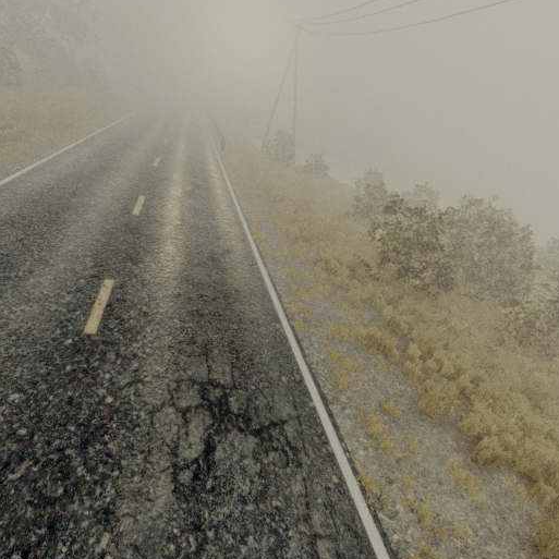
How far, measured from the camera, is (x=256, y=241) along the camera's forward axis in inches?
481

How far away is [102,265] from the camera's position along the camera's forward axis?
760 cm

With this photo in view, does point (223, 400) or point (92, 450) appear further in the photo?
point (223, 400)

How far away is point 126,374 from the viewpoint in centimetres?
519

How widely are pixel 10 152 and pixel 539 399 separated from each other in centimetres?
1864

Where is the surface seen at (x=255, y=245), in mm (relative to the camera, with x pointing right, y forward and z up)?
(-769, 11562, 1137)

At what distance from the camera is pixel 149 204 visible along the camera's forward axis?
1180 centimetres

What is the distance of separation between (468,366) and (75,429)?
8.02 metres

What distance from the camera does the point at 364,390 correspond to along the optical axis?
675 centimetres

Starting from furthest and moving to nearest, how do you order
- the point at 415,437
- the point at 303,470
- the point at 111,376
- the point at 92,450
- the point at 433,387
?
the point at 433,387, the point at 415,437, the point at 111,376, the point at 303,470, the point at 92,450

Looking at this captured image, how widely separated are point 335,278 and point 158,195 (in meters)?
7.16

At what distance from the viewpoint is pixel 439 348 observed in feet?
29.1

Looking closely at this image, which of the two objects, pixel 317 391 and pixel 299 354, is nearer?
pixel 317 391

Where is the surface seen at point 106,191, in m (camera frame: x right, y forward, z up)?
(-5.73, 11.78, 2.96)

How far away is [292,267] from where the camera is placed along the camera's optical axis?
1118 cm

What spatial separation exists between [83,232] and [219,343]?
4.92 metres

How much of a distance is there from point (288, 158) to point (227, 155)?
6.60 meters

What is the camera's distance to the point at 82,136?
750 inches

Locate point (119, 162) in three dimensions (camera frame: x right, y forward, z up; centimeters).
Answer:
(-699, 1546, 514)

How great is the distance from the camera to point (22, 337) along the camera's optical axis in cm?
529

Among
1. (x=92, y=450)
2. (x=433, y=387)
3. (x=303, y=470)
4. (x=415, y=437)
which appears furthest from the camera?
(x=433, y=387)
